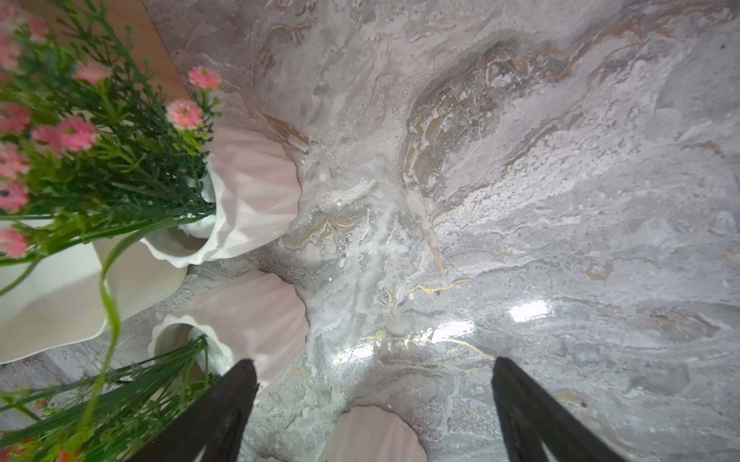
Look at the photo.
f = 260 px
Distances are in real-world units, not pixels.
The direct distance between the spot at pixel (263, 129) and the spot at pixel (573, 30) works out to 225 millimetres.
The estimated depth of the spot at pixel (76, 212) from the camera is 100 millimetres.
From the look of it, the spot at pixel (573, 30) is 151 millimetres from the camera.
The depth of the spot at pixel (91, 406) is 143 millimetres.
From the camera's viewpoint, the closer of the spot at pixel (236, 213) and the spot at pixel (487, 379) is the spot at pixel (236, 213).
The camera is separated from the spot at pixel (263, 129) by 222 millimetres.
